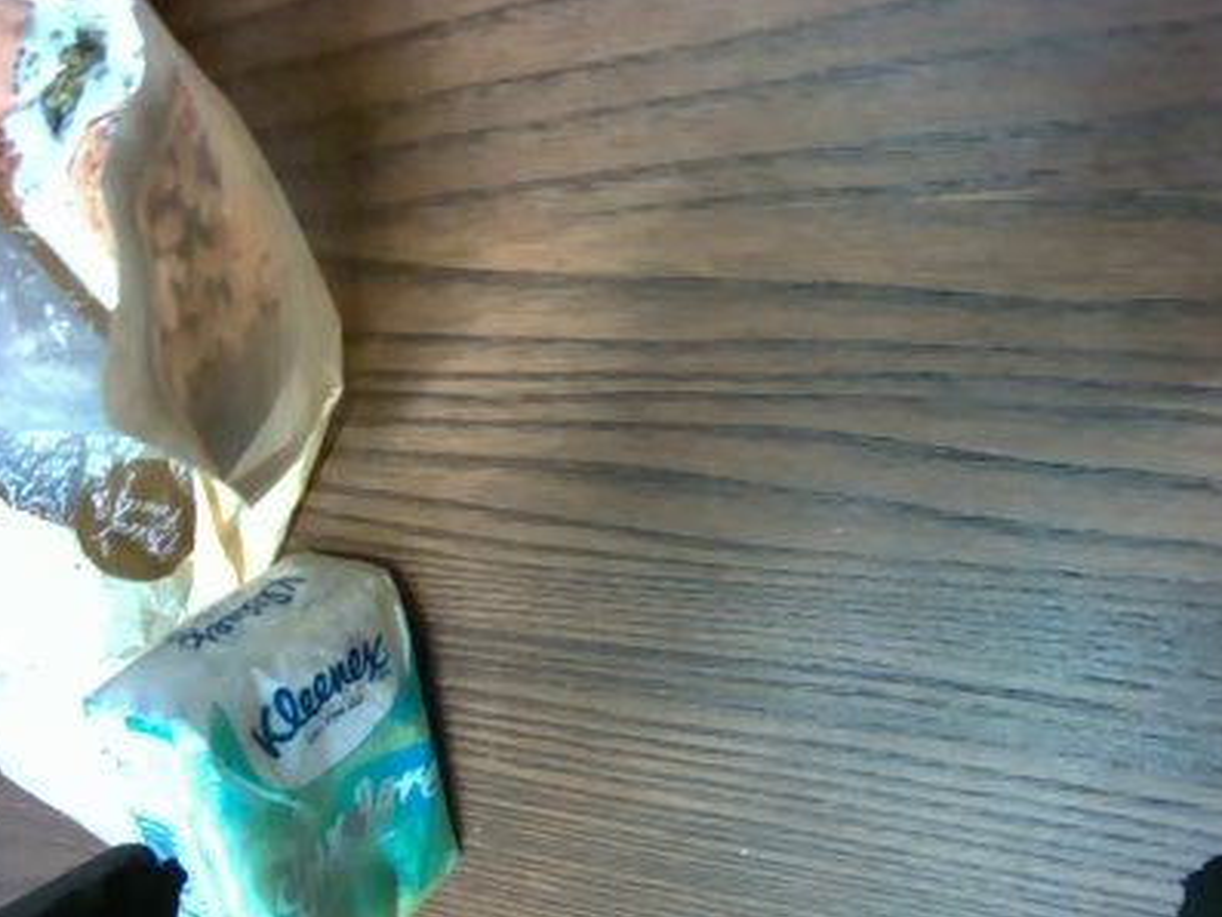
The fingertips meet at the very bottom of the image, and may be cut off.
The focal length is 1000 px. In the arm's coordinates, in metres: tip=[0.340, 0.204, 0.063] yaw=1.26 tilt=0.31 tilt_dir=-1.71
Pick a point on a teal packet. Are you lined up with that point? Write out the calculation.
Teal packet: pixel (260, 721)
Where the gripper would land: (845, 562)
Gap right in the picture ≈ -0.083 m
Gap up in the picture ≈ -0.023 m
Picture right, in the arm's axes = (cos(yaw), sin(yaw)) = (cos(1.26), sin(1.26)) = (0.306, 0.952)
Picture up, in the arm's axes = (-sin(yaw), cos(yaw)) = (-0.952, 0.306)
Move = gap right × picture right + gap up × picture up = -0.083 × (0.306, 0.952) + (-0.023) × (-0.952, 0.306) = (-0.004, -0.086) m
Goal = tip + move = (0.340, 0.204) + (-0.004, -0.086) = (0.336, 0.118) m
Distance to move = √((-0.004)² + (-0.086)²) = 0.086 m
Lined up (within 0.02 m)? 0.086 ≥ 0.02, so no
